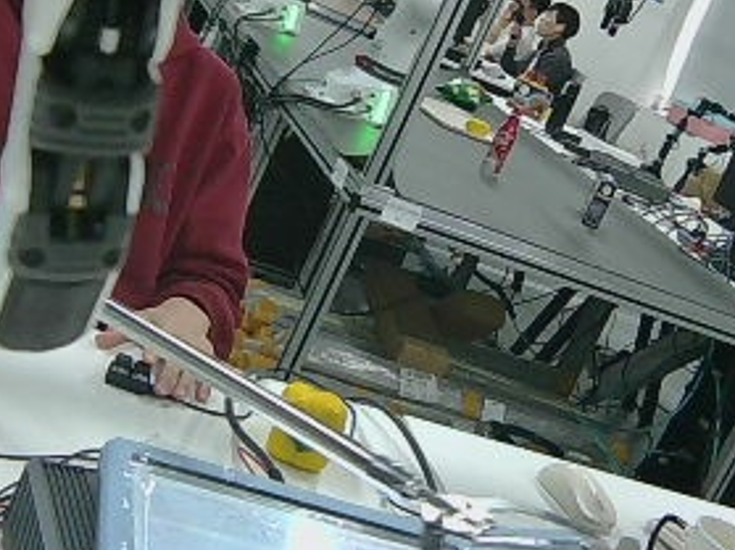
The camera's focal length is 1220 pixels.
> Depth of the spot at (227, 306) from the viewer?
approx. 145.9 cm
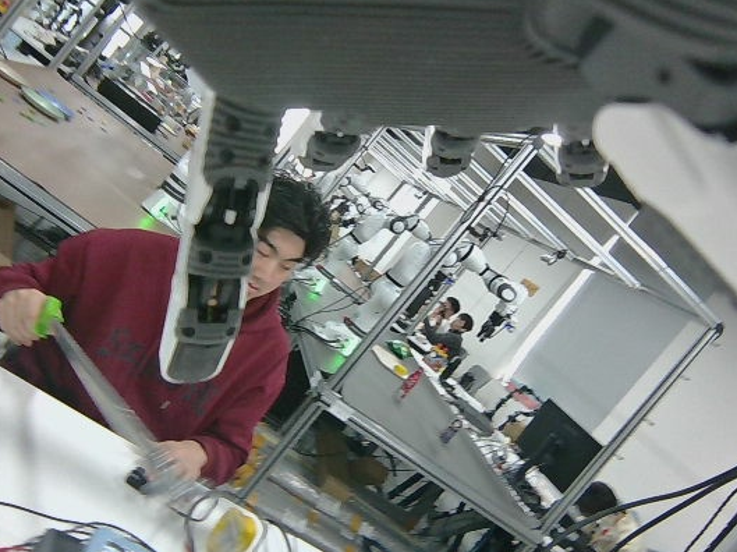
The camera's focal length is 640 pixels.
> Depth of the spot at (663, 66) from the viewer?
approx. 7.9 cm
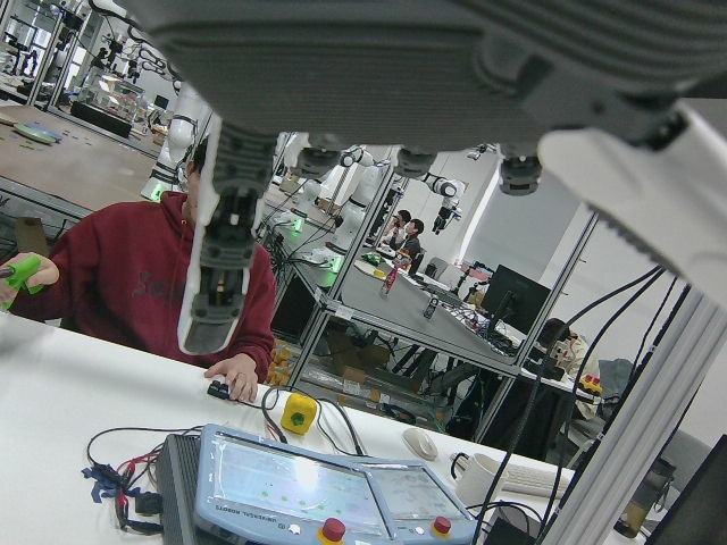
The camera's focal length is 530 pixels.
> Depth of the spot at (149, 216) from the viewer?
approx. 136.8 cm
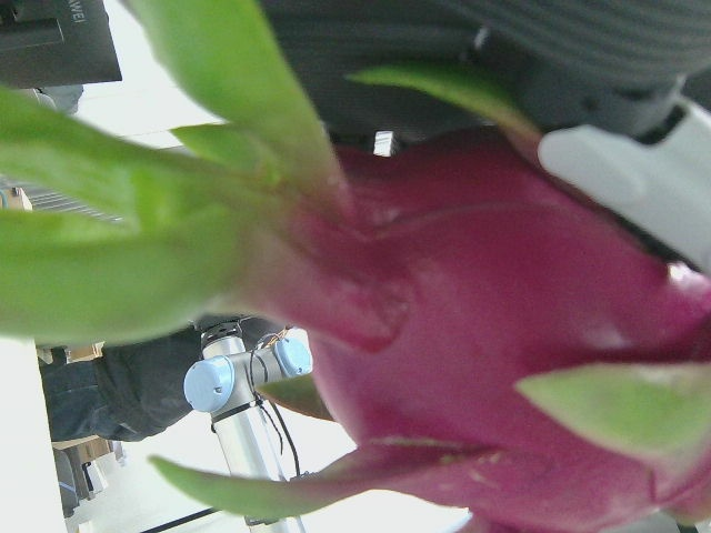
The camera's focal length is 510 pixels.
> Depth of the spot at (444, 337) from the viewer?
approx. 9.4 cm
